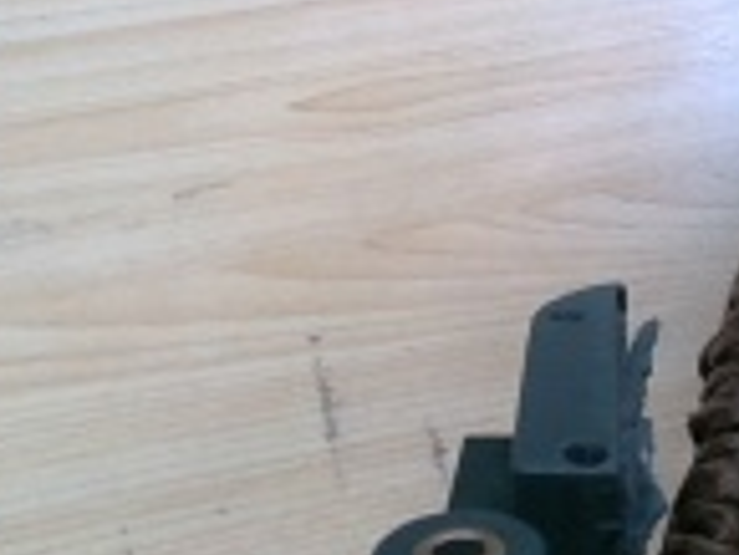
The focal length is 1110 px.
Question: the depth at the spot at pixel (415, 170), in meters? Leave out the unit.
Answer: 0.287

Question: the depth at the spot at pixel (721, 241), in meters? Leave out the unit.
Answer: 0.265

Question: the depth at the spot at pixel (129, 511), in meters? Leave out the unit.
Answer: 0.228

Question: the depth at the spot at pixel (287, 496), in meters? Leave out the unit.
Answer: 0.227

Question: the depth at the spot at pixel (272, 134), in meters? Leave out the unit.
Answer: 0.298

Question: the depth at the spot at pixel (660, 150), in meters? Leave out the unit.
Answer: 0.287

